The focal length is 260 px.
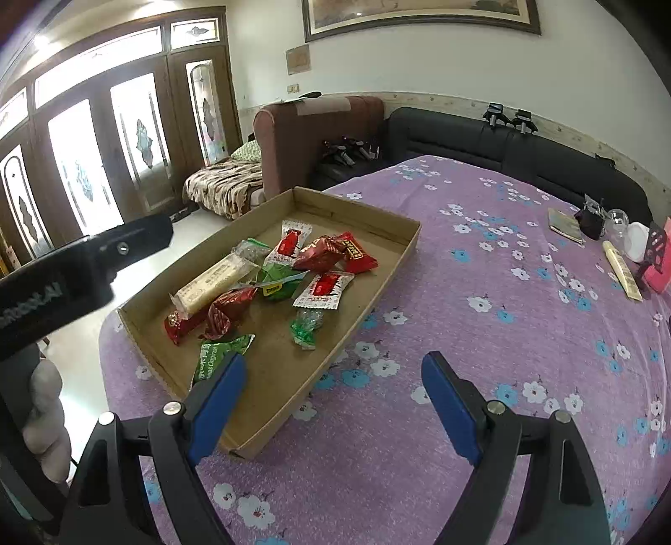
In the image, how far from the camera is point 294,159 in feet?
4.130

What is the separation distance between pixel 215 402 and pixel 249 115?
3.402 metres

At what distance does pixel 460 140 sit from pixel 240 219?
1414 millimetres

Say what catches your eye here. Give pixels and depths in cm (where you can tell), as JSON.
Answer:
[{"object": "purple flowered tablecloth", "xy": [482, 336], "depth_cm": 20.9}, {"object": "small book", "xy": [564, 222]}, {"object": "shallow cardboard tray", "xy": [390, 268]}, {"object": "green pea bag", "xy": [218, 354]}, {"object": "pale biscuit bar", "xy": [212, 281], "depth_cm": 23.3}]

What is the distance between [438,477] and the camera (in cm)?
12.5

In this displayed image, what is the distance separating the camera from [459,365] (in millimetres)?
190

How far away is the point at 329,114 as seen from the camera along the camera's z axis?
1.252 meters

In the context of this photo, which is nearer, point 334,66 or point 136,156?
point 334,66

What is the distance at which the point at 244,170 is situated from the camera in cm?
195.0

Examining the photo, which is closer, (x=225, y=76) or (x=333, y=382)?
(x=333, y=382)

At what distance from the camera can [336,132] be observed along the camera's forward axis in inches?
53.07

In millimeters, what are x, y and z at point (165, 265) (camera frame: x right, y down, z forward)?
(-1325, -148, 1713)

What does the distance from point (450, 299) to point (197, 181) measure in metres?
2.402

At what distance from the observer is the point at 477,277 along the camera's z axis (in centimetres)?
26.7

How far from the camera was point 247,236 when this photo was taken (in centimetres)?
32.9

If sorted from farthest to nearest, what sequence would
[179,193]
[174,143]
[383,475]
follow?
[179,193] > [174,143] > [383,475]

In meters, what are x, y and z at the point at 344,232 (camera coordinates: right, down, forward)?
(0.013, -0.069, 0.337)

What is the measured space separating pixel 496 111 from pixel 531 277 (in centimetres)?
141.4
